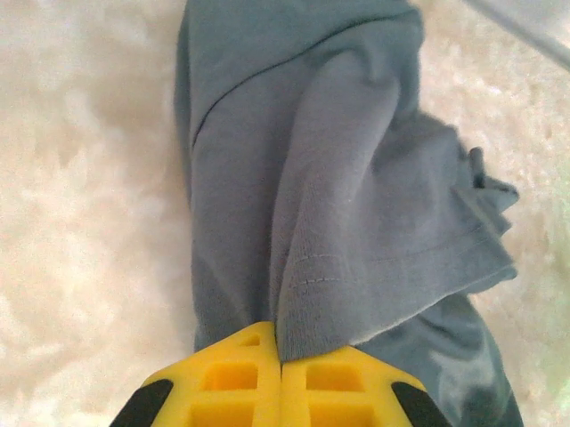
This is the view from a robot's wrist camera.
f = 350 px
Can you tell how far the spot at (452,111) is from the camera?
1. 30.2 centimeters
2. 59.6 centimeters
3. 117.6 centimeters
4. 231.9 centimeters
1

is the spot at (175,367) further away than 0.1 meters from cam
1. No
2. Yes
1

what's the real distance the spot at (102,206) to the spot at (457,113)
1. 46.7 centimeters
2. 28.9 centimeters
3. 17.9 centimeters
2

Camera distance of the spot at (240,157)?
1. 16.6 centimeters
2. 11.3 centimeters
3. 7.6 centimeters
1

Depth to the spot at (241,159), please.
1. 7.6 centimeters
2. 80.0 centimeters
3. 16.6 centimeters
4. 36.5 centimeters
3

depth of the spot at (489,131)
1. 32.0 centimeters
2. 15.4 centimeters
1

